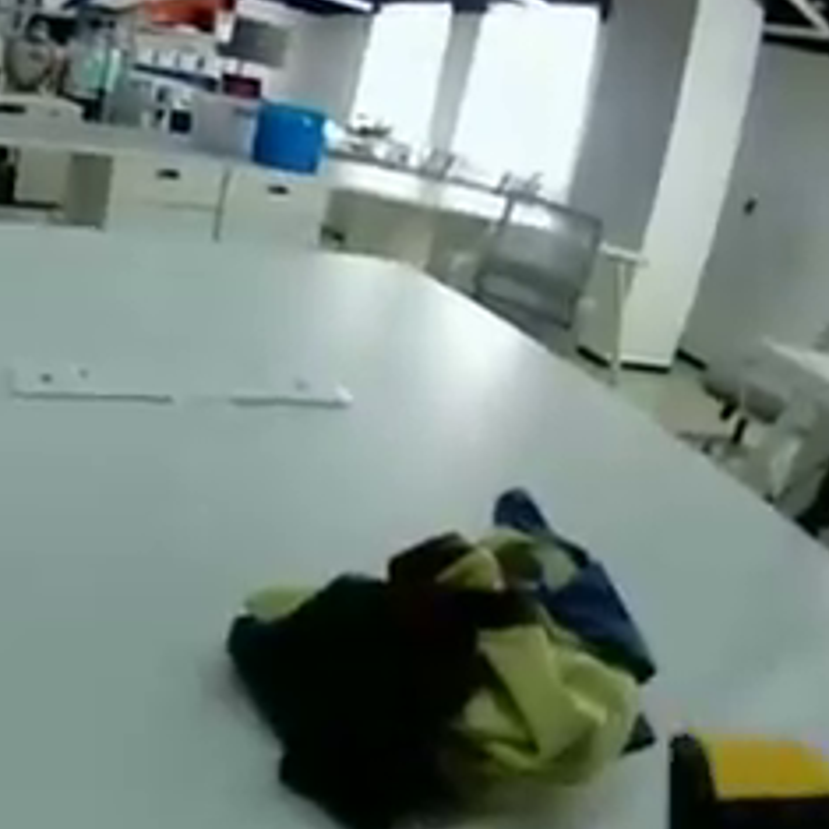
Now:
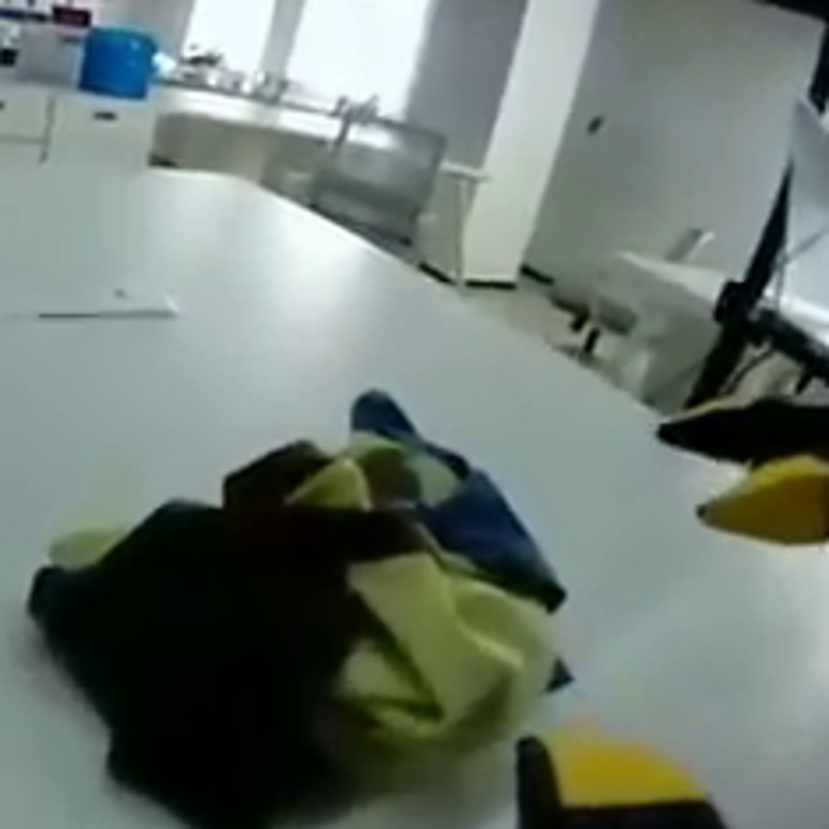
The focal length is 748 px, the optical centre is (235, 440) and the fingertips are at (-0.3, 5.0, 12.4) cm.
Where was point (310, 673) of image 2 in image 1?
[438, 712]
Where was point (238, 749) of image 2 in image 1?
[378, 765]
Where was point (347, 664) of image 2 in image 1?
[468, 707]
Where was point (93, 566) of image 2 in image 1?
[283, 618]
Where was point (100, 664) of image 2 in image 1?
[280, 694]
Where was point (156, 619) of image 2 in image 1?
[327, 662]
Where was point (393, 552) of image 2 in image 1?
[514, 623]
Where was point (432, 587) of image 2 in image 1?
[541, 653]
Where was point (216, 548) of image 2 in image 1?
[378, 612]
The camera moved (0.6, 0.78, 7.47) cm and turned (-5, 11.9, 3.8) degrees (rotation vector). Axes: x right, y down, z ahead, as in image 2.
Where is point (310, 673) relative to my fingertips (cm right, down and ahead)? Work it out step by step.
Same point in image 1: (438, 712)
Lens distortion: too large to triangulate
Depth by eye ≈ 21.9 cm
Right of the camera ≈ 2.3 cm
Down from the camera ≈ 7.1 cm
Offset = (right, down, depth) − fingertips = (2.3, 7.1, 21.9) − (-0.3, 5.0, 12.4) = (2.6, 2.1, 9.5) cm
Would the fingertips close on that exact spot? no
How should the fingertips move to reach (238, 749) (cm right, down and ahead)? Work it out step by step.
Same point in image 1: (378, 765)
Lens distortion: too large to triangulate
Depth by eye ≈ 22.3 cm
Right of the camera ≈ 0.1 cm
Down from the camera ≈ 9.8 cm
Offset = (right, down, depth) − fingertips = (0.1, 9.8, 22.3) − (-0.3, 5.0, 12.4) = (0.4, 4.8, 9.9) cm
Would the fingertips close on that exact spot? no
